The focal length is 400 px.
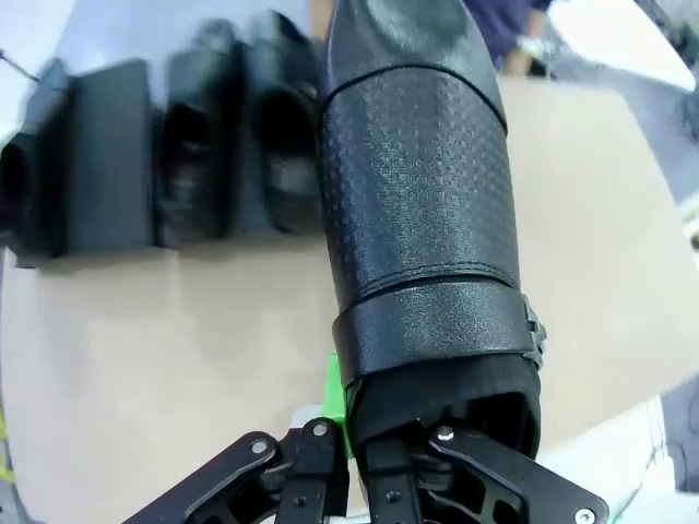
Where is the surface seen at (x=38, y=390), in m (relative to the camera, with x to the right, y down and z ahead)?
(-0.415, 0.162, 0.390)

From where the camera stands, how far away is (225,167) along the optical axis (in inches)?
14.17

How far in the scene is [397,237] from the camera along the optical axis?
111mm

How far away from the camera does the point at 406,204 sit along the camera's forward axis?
11.3 centimetres

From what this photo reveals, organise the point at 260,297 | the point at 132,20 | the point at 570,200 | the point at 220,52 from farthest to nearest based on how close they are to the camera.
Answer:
1. the point at 132,20
2. the point at 570,200
3. the point at 260,297
4. the point at 220,52

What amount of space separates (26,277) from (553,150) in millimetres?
849

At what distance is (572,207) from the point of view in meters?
0.56

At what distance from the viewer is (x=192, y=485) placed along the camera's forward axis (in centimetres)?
8.6

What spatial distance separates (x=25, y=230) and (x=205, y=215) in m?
0.21

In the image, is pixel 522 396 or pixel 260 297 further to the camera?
pixel 260 297

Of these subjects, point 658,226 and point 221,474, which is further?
point 658,226

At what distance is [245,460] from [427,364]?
0.06m

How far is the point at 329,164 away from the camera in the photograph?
12.7 cm

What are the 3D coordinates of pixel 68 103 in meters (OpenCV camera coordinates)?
(-0.359, -0.210, 0.379)

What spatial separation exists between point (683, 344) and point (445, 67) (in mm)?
710

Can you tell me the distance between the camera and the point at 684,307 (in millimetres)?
537

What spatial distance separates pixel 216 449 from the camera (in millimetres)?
406
